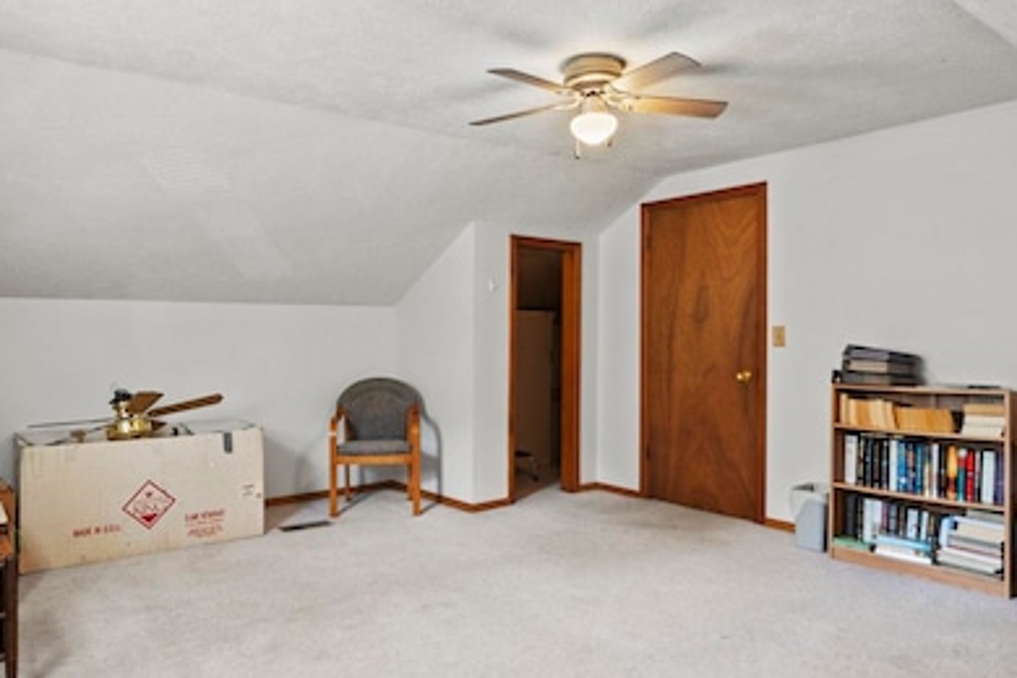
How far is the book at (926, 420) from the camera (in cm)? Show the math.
Edges: (896, 419), (957, 423)
True span ≈ 29.6 cm
Span in pixels = √((957 - 896)² + (423 - 419)²) = 61 px
Focal length ≈ 790 px
Distance = focal length × true span / span in pixels = 790 × 29.6 / 61 = 383.3 cm
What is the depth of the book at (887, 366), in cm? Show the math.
Edges: (842, 363), (921, 369)
True span ≈ 40.7 cm
Span in pixels = √((921 - 842)² + (369 - 363)²) = 79 px
Distance = focal length × true span / span in pixels = 790 × 40.7 / 79 = 407.0 cm
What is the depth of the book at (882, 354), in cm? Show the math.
Edges: (842, 351), (922, 357)
True span ≈ 41.3 cm
Span in pixels = √((922 - 842)² + (357 - 351)²) = 80 px
Distance = focal length × true span / span in pixels = 790 × 41.3 / 80 = 407.8 cm
